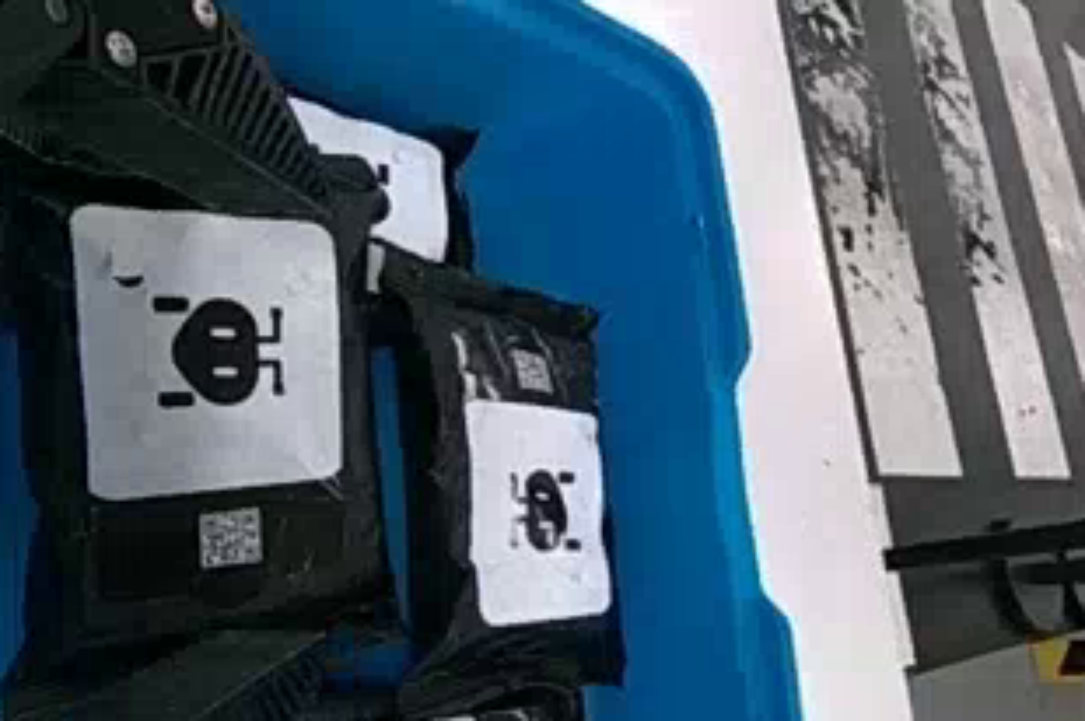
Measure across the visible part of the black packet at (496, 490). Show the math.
Real size ≈ 12.6 cm
Edge pixels: (481, 281), (512, 689)
Size in pixels = √((512 - 481)² + (689 - 281)²) = 409 px
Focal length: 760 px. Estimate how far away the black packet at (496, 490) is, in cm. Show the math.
Depth = focal length × real size / size in pixels = 760 × 12.6 / 409 = 23.4 cm
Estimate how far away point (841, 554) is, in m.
0.388
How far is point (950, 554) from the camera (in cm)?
145.0
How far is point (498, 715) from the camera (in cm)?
21.6
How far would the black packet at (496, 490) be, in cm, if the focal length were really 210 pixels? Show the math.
Depth = focal length × real size / size in pixels = 210 × 12.6 / 409 = 6.5 cm
